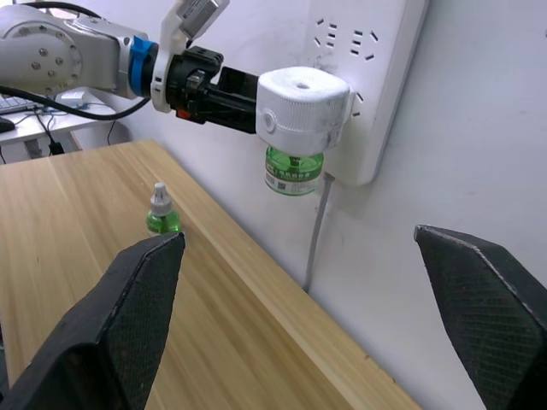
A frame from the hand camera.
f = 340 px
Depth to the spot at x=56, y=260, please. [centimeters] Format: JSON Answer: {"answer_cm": 40.0}
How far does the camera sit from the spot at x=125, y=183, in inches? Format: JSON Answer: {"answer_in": 21.6}
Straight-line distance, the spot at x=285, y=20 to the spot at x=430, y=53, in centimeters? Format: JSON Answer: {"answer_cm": 15.7}
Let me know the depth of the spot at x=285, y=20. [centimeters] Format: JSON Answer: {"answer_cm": 32.1}
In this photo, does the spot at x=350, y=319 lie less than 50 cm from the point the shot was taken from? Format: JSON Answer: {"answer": true}
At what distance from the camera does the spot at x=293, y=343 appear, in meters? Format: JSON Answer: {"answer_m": 0.343}
